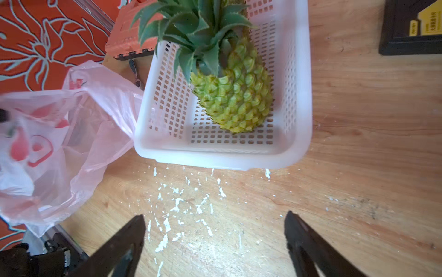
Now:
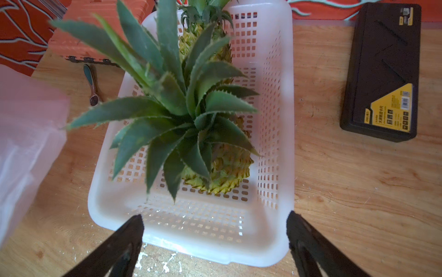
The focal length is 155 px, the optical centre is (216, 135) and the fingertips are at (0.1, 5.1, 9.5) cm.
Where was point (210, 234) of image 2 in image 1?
[232, 153]
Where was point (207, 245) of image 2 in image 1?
[229, 158]
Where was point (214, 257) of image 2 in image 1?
[236, 166]
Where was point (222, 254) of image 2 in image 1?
[242, 163]
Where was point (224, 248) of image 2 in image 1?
[244, 159]
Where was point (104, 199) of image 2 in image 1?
[146, 140]
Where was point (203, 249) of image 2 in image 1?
[225, 161]
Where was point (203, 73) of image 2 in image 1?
out of view
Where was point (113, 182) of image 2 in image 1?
[153, 130]
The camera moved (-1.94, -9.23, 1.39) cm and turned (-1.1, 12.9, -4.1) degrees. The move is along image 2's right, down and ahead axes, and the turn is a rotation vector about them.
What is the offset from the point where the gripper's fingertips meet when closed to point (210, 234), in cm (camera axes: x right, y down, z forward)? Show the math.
Match in image 1: (232, 153)
Lens distortion: small
Without the rotation = (232, 153) rotated by (1.1, -12.9, 4.1) degrees = (196, 150)
Parallax in y = 150 - 234 = -84 px
Pixels from centre = 150 - 135 = 15 px
Depth = (focal length * move down - pixels from centre * move ahead) / parallax = (155 * (-9.23) - 15 * 1.39) / (-84) = (-1430.65 - 20.85) / (-84) = -1451.5 / (-84) = 17.3 cm
Right of the camera: about -0.6 cm
Down from the camera: about 10.4 cm
Offset = (right, down, depth) - fingertips = (-0.6, 10.4, 17.3) - (0.1, 5.1, 9.5) = (-0.7, 5.3, 7.8) cm
Would closing now pinch that exact spot? no
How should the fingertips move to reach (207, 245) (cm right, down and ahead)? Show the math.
Match in image 1: (229, 158)
Lens distortion: small
Without the rotation = (229, 158) rotated by (1.1, -12.9, 4.1) degrees = (192, 155)
Parallax in y = 155 - 245 = -90 px
Pixels from centre = 155 - 135 = 20 px
Depth = (focal length * move down - pixels from centre * move ahead) / parallax = (155 * (-9.23) - 20 * 1.39) / (-90) = (-1430.65 - 27.8) / (-90) = -1458.45 / (-90) = 16.2 cm
Right of the camera: about -0.9 cm
Down from the camera: about 10.8 cm
Offset = (right, down, depth) - fingertips = (-0.9, 10.8, 16.2) - (0.1, 5.1, 9.5) = (-1.0, 5.7, 6.7) cm
Would closing now pinch that exact spot? no
